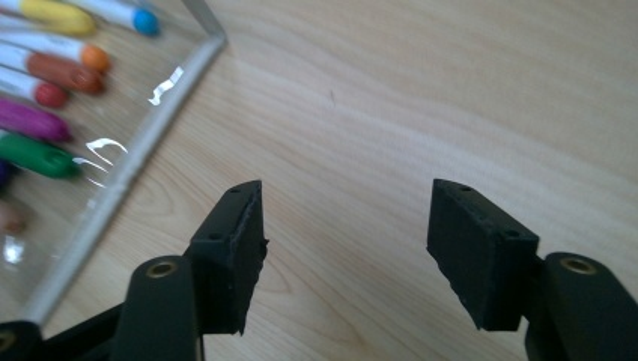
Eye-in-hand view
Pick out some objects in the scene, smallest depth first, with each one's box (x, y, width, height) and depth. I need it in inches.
1. green marker: [0, 131, 78, 46], 6.8 in
2. purple marker: [0, 98, 71, 43], 7.1 in
3. red marker: [0, 66, 68, 42], 7.5 in
4. clear plastic pouch: [0, 0, 226, 323], 7.6 in
5. brown marker: [26, 53, 78, 42], 7.6 in
6. orange marker: [0, 32, 110, 40], 7.9 in

